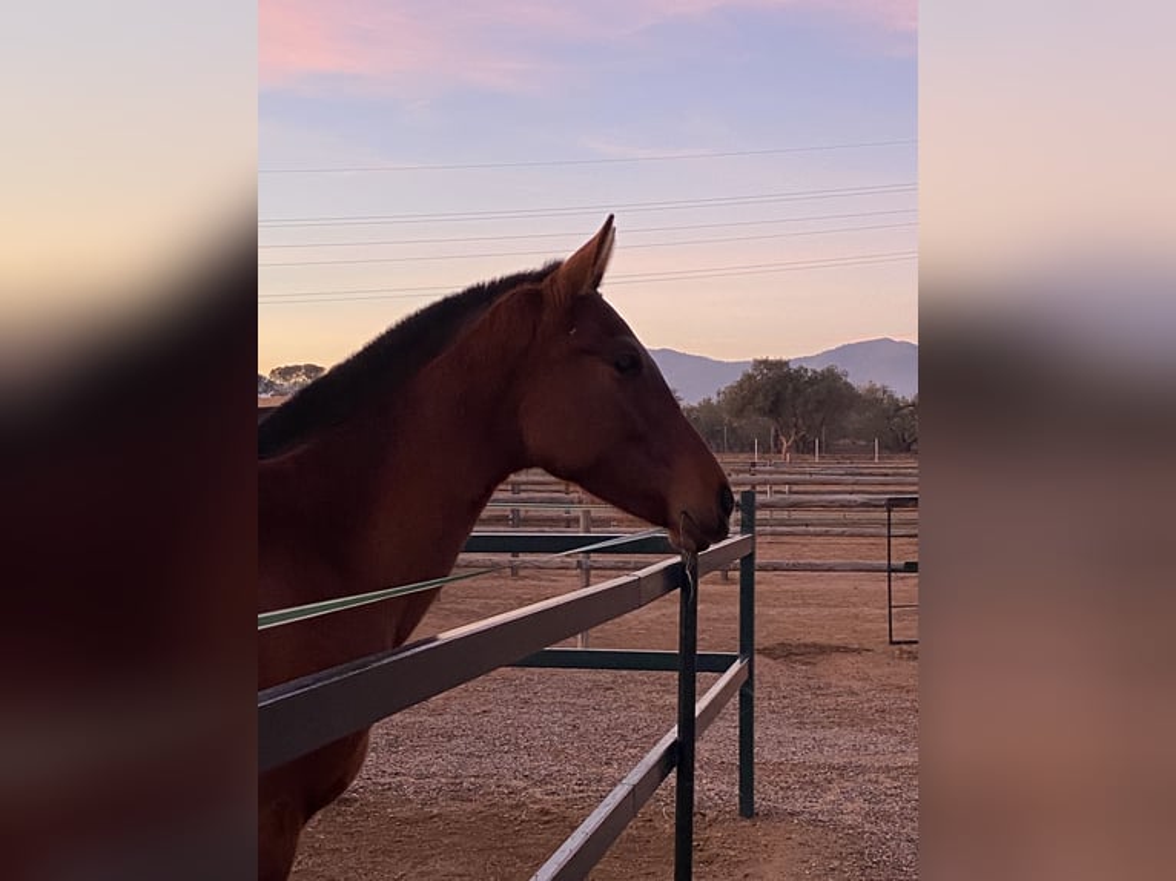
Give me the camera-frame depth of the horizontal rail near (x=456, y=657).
344.4 centimetres

